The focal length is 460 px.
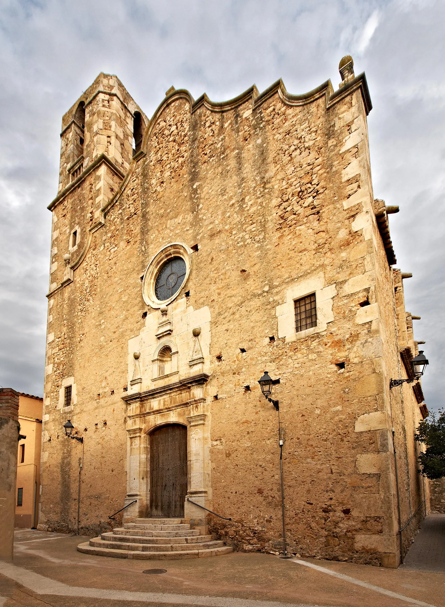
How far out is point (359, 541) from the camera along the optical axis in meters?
7.39

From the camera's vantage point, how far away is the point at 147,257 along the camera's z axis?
44.6ft

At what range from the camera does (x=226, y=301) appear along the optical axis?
35.6 ft

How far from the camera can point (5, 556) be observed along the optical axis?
646 cm

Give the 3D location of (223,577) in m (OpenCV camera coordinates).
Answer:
(0.01, 4.08, 6.85)

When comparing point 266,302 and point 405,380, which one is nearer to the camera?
point 405,380

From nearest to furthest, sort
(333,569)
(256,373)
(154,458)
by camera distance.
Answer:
1. (333,569)
2. (256,373)
3. (154,458)

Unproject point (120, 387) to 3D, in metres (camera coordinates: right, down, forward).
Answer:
(-2.92, 2.40, 13.11)

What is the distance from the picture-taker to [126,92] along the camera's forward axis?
66.1 feet

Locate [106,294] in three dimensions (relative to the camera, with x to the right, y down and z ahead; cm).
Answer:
(-372, -29, 1475)

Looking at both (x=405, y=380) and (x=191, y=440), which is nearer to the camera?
(x=405, y=380)

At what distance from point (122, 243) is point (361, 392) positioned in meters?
9.45

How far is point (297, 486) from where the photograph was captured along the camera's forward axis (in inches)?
331

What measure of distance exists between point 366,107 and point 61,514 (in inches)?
554

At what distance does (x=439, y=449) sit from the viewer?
41.9ft

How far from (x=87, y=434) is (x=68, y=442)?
1.27 meters

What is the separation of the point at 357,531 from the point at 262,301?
4745 millimetres

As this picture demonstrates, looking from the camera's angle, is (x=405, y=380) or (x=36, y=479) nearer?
(x=405, y=380)

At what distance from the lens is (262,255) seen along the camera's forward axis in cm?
1039

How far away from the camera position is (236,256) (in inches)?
431

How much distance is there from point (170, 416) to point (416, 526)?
22.9 ft

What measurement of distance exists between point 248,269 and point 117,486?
683cm

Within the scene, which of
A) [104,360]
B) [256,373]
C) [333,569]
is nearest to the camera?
[333,569]
